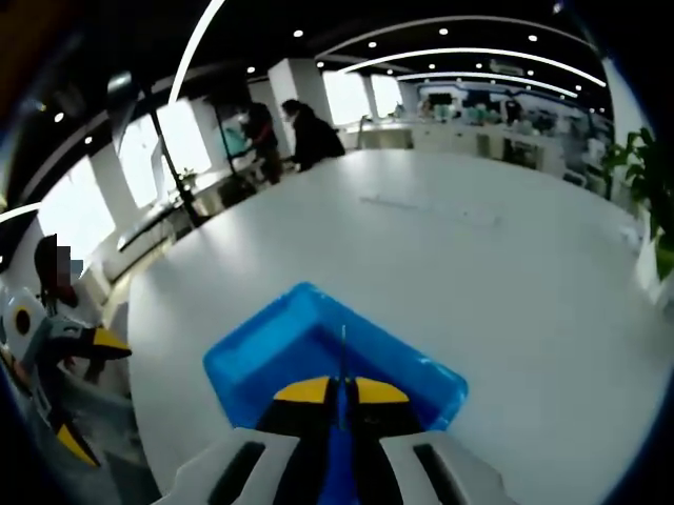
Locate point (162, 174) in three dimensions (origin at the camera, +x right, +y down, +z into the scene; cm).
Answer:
(-61.1, -32.9, 54.0)

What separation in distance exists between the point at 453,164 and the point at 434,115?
14.868 ft

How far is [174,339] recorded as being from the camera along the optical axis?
0.817 feet

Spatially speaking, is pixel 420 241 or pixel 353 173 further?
pixel 353 173

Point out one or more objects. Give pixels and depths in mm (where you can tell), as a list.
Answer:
- blue container [306,341]: 214 mm
- tweezers [341,351]

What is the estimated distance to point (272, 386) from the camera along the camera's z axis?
17.9 centimetres

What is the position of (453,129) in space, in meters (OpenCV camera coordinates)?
(1.195, -1.459, 1.783)

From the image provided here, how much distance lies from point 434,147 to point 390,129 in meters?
0.894

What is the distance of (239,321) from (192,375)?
0.313 feet

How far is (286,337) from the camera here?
0.689ft

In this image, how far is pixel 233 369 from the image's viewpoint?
0.577ft

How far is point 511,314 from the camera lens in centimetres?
18.3

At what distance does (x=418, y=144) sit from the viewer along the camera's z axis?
216.4cm

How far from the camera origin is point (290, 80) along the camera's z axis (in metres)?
2.665

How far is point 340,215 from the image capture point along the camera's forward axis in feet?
1.436

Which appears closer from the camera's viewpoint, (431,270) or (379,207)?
(431,270)

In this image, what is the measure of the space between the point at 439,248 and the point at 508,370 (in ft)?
0.634

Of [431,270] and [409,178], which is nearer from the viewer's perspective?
[431,270]
